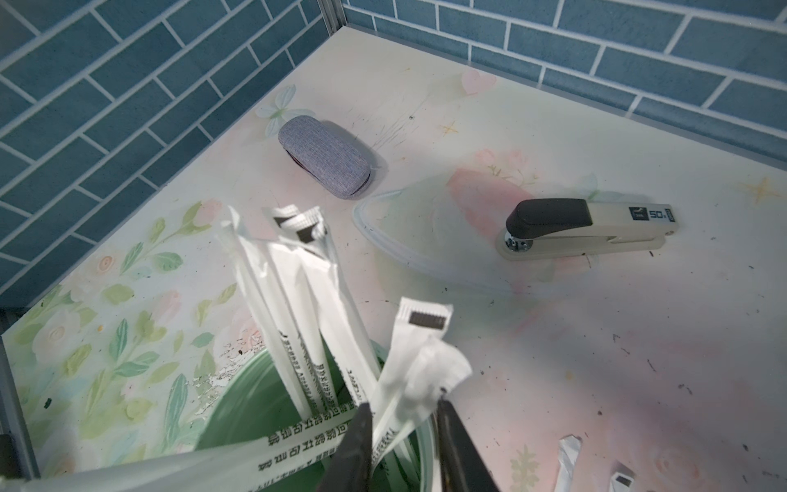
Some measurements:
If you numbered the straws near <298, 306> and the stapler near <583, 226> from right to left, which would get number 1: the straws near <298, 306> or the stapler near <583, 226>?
The stapler.
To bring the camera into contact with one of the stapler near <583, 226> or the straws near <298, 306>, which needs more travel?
The stapler.
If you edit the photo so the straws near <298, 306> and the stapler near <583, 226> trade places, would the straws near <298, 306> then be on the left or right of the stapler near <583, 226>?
Right.
